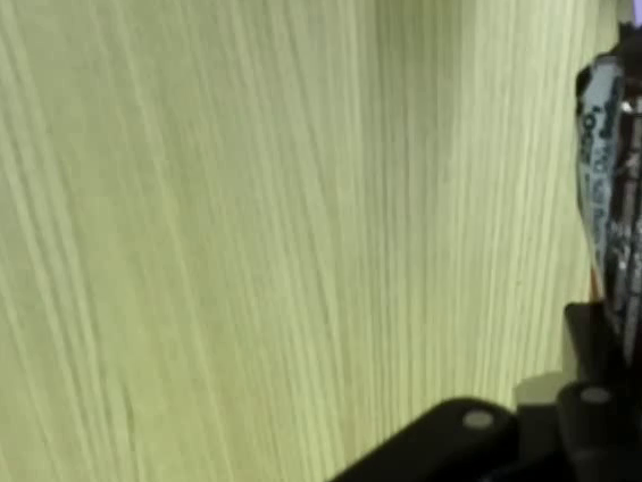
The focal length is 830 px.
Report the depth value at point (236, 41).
11.2 inches.
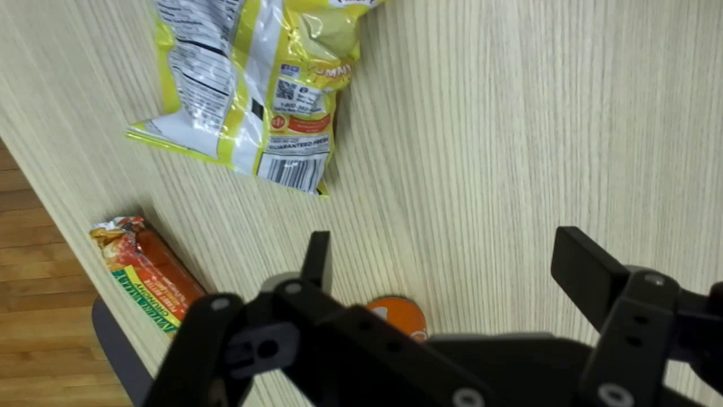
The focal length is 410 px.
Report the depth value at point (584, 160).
11.1 inches.
